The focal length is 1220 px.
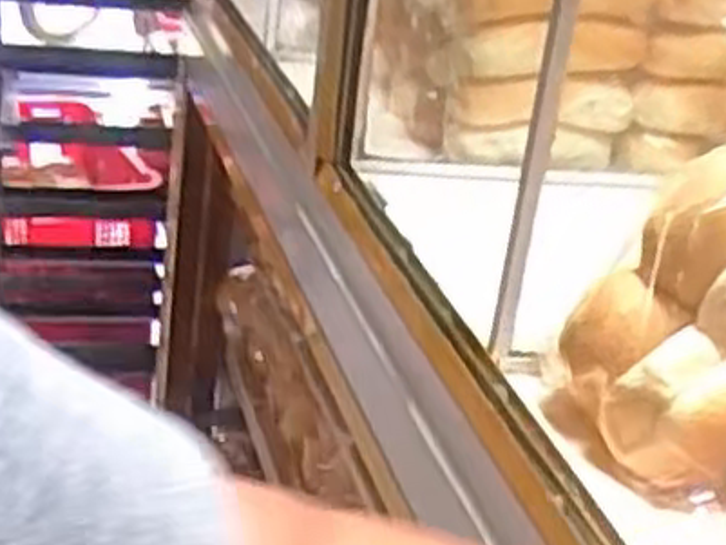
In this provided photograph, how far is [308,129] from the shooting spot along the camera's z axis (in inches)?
35.44

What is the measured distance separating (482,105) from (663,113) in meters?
0.147

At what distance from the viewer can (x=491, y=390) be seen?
1.911 ft

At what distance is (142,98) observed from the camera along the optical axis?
221.3 centimetres

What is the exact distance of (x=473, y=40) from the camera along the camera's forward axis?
34.41 inches

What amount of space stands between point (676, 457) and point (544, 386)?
104 mm

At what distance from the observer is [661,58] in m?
0.914

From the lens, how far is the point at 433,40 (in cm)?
94.5

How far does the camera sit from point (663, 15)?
90.2cm

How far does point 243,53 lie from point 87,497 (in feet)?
2.984

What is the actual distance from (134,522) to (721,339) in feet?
1.121

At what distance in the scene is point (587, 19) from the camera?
886 mm

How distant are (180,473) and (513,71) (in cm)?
64.1

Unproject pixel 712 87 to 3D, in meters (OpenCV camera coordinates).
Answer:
(0.256, -0.134, 0.903)

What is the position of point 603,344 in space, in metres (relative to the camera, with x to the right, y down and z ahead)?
(0.107, 0.033, 0.539)

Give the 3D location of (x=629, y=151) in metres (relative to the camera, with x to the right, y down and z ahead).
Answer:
(0.204, -0.092, 0.942)

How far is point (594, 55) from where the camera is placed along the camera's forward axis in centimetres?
90.1
